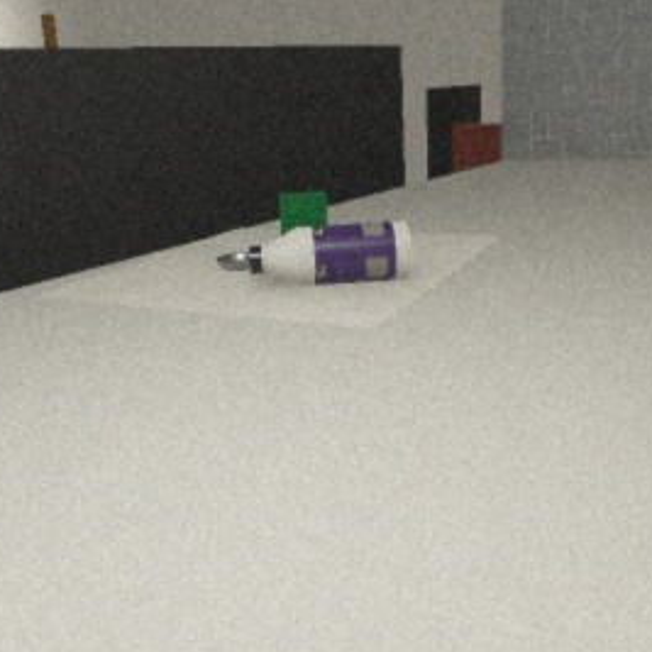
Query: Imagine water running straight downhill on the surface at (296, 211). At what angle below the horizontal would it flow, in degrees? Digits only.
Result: 89
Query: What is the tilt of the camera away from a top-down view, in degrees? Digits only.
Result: 73
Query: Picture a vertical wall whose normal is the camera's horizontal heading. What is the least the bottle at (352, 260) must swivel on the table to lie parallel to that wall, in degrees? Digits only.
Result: 4
